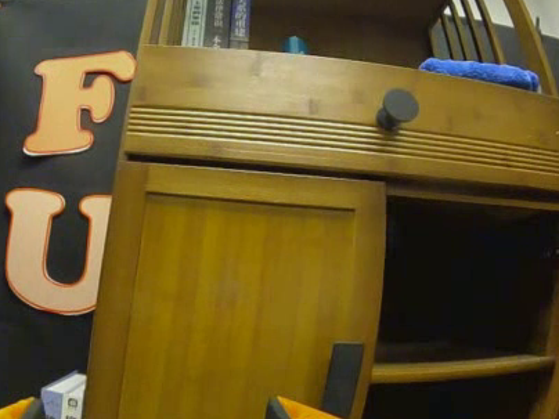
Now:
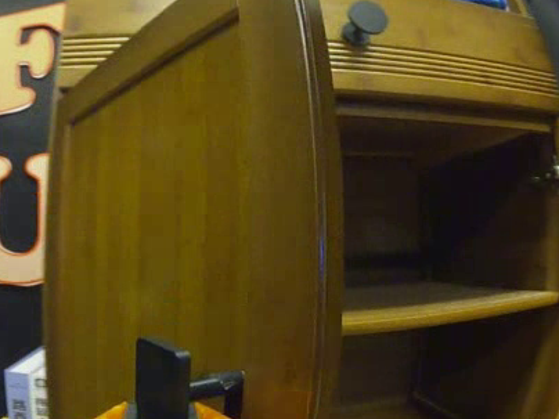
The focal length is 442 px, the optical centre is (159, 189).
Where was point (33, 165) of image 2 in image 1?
[87, 204]
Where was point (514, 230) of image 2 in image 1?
[525, 298]
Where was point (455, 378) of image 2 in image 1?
out of view
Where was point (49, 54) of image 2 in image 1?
[109, 101]
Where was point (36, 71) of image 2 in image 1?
[96, 115]
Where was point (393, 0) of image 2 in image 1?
[427, 86]
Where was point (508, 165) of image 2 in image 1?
[525, 237]
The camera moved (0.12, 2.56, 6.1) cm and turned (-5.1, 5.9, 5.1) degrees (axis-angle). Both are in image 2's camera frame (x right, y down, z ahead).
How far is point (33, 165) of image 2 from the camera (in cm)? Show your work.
Match in image 1: (87, 204)
Lens distortion: small
With the camera's turn undone = (87, 204) rotated by (5.1, -5.9, -5.1) degrees = (39, 173)
Disparity in y = 173 - 165 = 8 px, too small to triangulate
Depth by eye ≈ 91.1 cm
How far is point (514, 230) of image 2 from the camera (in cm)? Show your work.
Match in image 1: (525, 298)
Lens distortion: too large to triangulate
Depth by eye ≈ 44.2 cm
